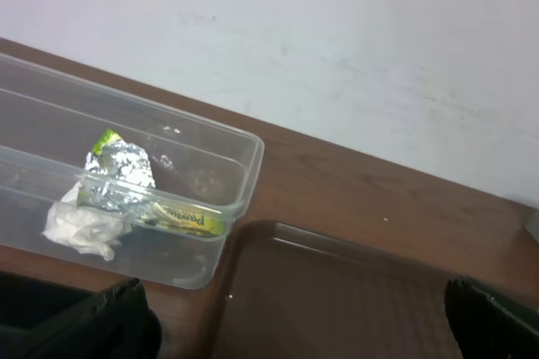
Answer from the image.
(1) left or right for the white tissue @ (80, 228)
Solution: left
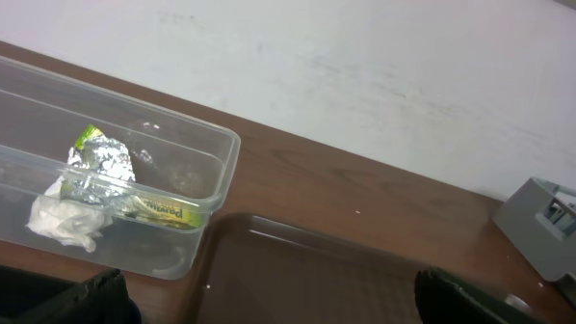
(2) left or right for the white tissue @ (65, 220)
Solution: left
